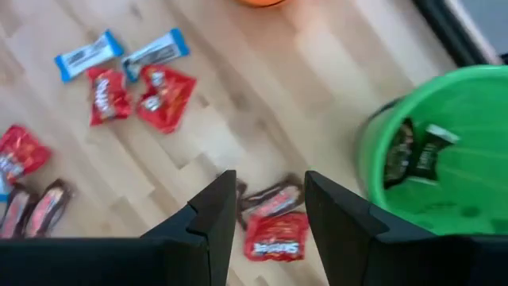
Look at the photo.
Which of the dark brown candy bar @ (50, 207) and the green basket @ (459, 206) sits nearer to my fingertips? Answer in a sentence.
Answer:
Of the dark brown candy bar @ (50, 207) and the green basket, the one the claw is nearest to is the green basket.
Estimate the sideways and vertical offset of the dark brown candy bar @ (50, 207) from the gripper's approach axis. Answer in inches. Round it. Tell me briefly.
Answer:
Shift 11in to the left and 6in down.
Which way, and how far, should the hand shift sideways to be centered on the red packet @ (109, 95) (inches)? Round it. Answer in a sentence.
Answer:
Laterally, the red packet @ (109, 95) lies away from the gripper tips by 8in to the left.
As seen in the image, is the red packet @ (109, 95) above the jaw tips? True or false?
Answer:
True.
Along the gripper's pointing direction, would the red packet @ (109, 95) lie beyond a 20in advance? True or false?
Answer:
False
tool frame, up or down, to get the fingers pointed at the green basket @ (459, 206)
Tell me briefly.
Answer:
Move the gripper down.
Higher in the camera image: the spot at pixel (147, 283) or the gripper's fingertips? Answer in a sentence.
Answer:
In the camera image, the gripper's fingertips appear higher than the spot at pixel (147, 283).
